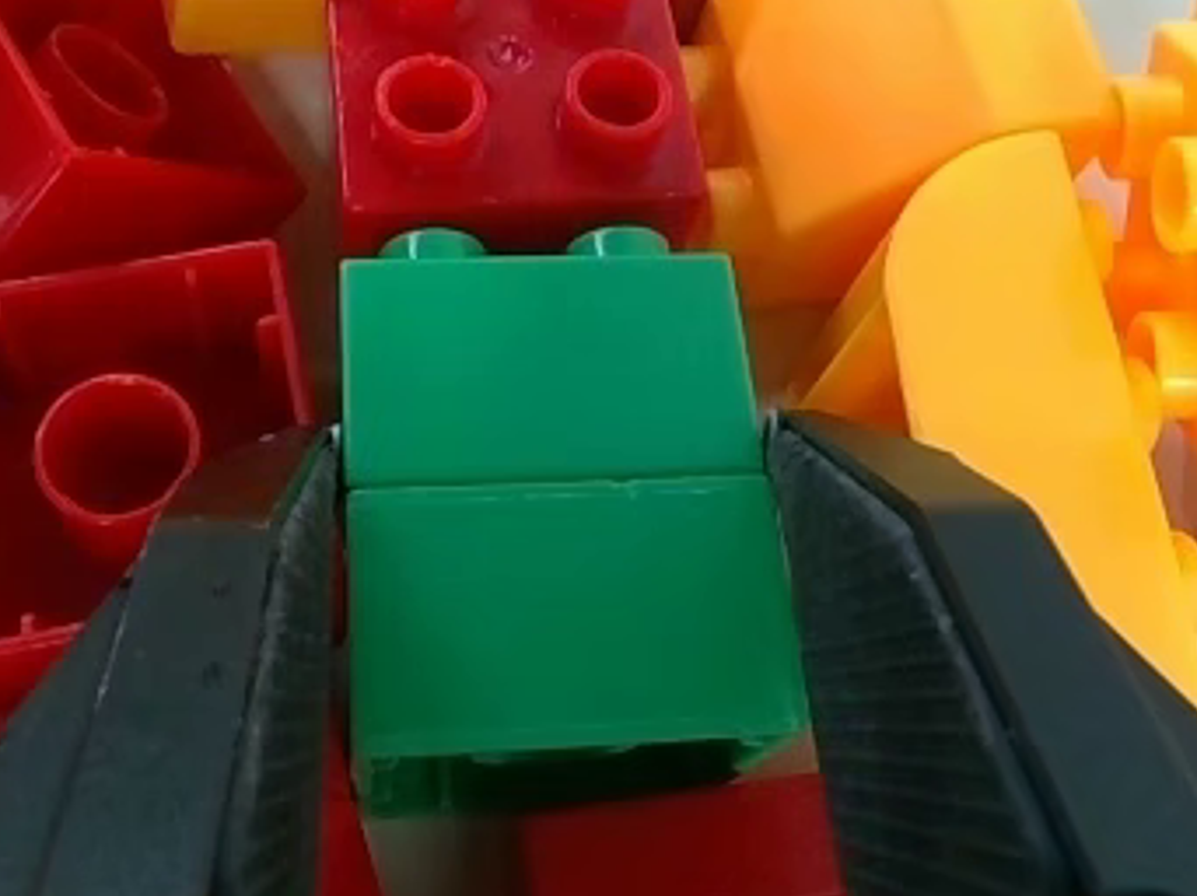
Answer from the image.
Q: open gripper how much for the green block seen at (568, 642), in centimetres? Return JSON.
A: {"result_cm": 3.1}
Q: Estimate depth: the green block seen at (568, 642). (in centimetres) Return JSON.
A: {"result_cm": 9.5}
